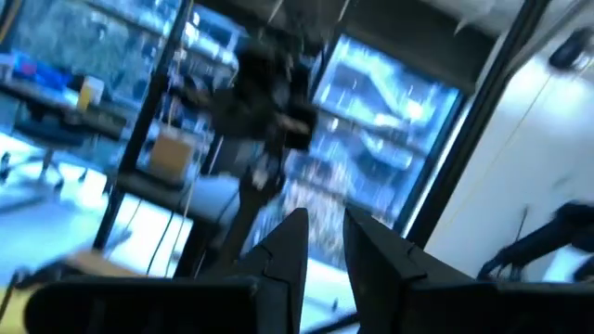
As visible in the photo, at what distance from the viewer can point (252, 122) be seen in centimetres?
34.3

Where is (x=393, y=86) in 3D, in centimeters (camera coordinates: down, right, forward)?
(-74.6, 84.2, 267.1)

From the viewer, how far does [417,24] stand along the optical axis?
238.4cm

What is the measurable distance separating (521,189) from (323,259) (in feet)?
6.172

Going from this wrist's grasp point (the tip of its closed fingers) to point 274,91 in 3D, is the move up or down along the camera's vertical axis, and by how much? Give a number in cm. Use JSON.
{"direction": "up", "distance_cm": 11.4}

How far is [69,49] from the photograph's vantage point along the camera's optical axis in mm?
2359

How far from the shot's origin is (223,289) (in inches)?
1.35

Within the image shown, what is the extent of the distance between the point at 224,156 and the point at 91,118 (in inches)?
79.15

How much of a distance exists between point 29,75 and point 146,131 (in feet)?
6.646

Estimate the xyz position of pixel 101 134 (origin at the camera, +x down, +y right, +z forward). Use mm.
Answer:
(-285, -1551, 2335)

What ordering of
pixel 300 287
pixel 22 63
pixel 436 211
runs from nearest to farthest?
pixel 300 287 < pixel 436 211 < pixel 22 63

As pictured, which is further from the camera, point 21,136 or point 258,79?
point 21,136

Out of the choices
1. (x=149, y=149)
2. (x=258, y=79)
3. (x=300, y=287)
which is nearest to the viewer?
(x=300, y=287)

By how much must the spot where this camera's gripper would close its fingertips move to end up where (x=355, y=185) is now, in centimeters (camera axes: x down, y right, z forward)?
(12.3, 53.8, 281.8)

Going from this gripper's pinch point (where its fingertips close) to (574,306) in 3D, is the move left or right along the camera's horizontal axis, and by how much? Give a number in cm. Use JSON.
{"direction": "right", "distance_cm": 2.1}

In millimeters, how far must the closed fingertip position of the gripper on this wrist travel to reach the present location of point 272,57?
272

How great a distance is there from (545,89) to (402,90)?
43.53 inches

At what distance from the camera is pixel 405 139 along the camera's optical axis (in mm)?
2800

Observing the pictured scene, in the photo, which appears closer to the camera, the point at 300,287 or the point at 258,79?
the point at 300,287

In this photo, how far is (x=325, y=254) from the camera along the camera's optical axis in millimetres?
3014

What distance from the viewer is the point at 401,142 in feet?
9.205

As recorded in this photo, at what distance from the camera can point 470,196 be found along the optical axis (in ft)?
8.508

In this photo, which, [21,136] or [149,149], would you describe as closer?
[149,149]

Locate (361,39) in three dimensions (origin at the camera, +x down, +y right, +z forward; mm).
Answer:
(-1059, 501, 2419)

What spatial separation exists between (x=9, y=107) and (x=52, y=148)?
1.382 ft

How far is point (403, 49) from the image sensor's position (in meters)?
2.426

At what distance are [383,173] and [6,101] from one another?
3.175 meters
